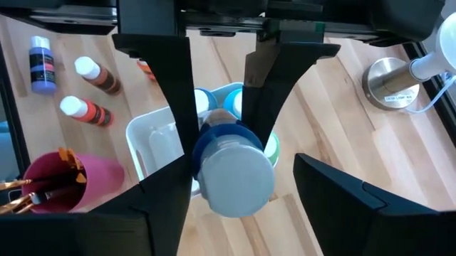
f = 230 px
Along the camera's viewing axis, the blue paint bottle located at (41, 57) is 39.5 centimeters out.
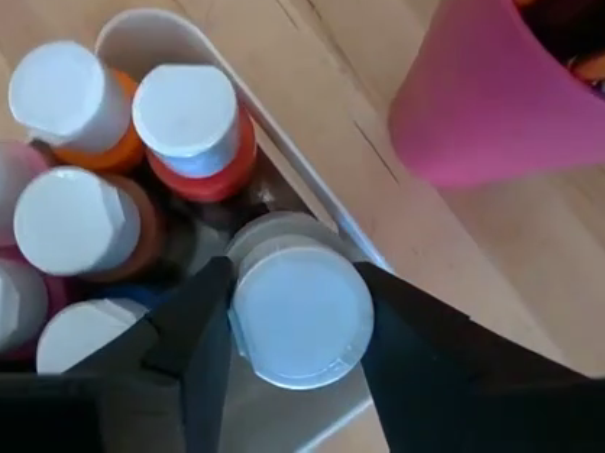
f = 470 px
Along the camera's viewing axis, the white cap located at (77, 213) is 11.7 centimeters out.
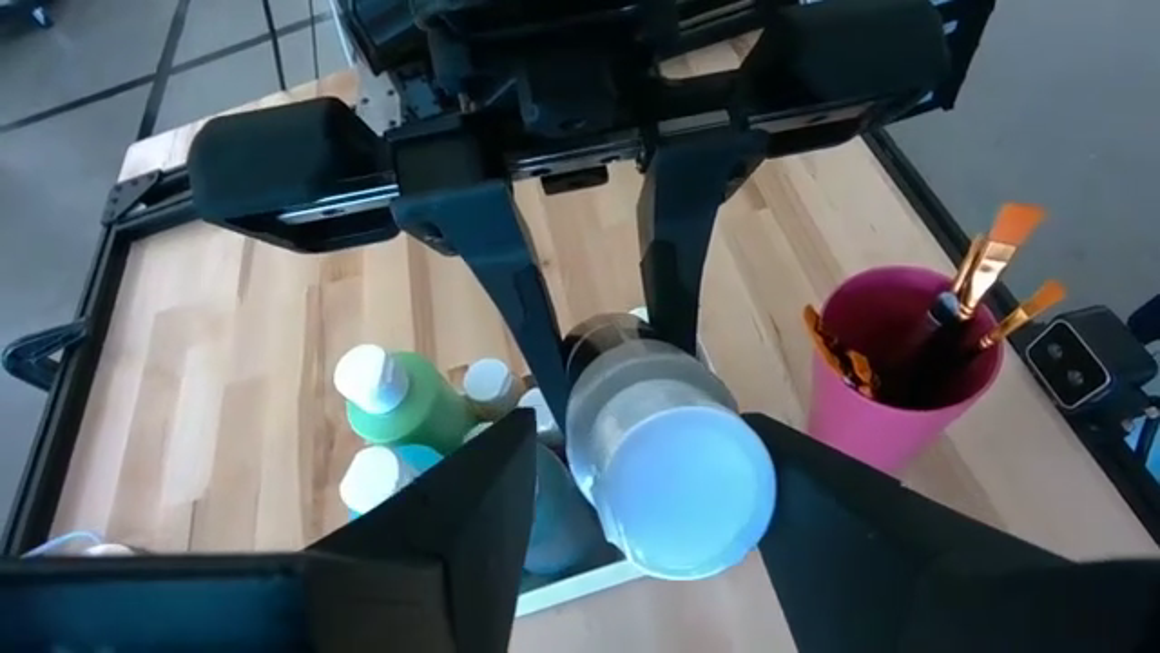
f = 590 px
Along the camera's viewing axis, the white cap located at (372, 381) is 26.5 centimeters out.
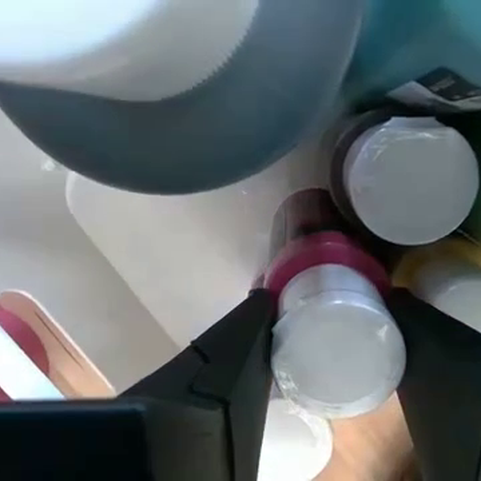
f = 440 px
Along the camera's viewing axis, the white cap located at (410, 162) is 8.8 centimeters out.
